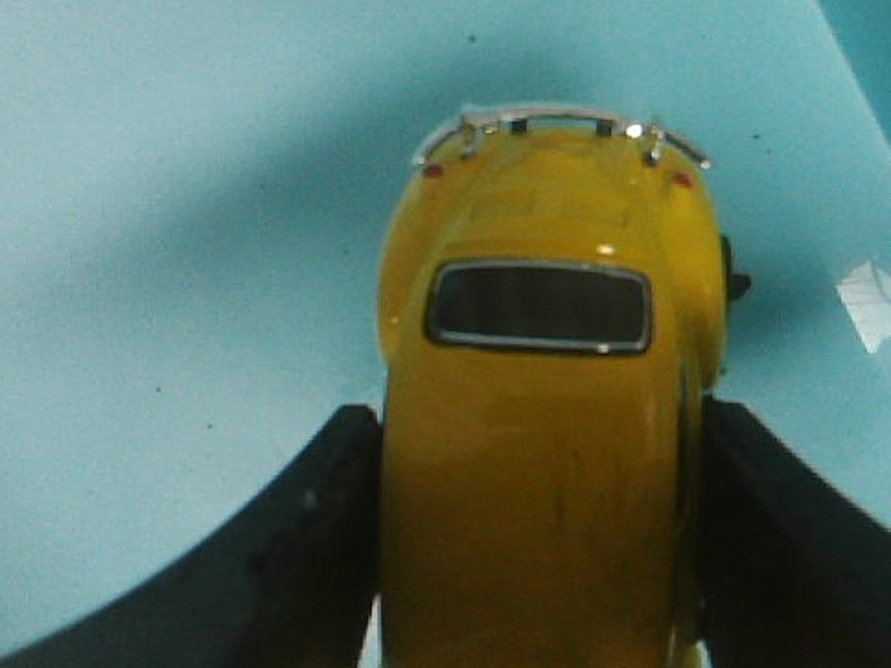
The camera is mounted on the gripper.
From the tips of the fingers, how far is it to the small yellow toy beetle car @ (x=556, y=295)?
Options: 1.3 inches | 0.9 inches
1.3 inches
